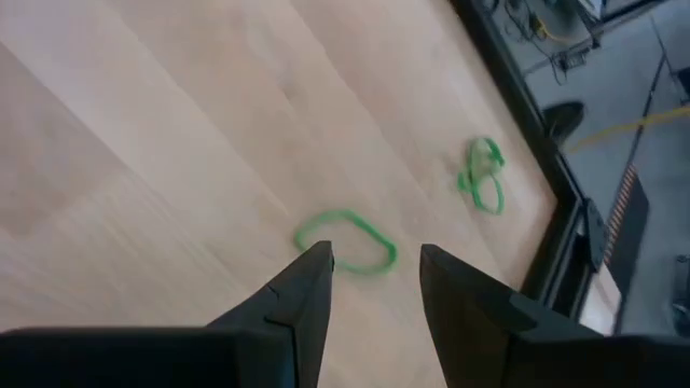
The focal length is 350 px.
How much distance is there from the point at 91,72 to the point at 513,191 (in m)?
0.335

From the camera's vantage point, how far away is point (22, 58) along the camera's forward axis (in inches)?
5.65

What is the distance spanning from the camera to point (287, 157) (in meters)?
0.206

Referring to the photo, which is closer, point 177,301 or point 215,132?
point 177,301

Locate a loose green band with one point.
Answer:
(347,239)

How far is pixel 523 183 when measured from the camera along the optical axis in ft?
1.143

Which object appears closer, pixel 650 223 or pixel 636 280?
pixel 636 280

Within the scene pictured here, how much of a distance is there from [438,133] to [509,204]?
108mm

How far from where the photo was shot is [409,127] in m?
0.267

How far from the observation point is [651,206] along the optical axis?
3.070 meters

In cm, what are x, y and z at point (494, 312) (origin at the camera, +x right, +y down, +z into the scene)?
(2.8, 2.2, 6.5)

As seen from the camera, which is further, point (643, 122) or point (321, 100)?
point (643, 122)

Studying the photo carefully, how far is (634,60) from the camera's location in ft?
10.742

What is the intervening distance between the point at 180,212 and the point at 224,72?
3.16 inches

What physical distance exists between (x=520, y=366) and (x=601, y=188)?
3092mm

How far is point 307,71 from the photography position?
8.74 inches

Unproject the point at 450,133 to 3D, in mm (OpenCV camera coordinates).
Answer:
(87, -52, 294)

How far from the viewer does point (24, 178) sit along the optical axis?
13.9 centimetres
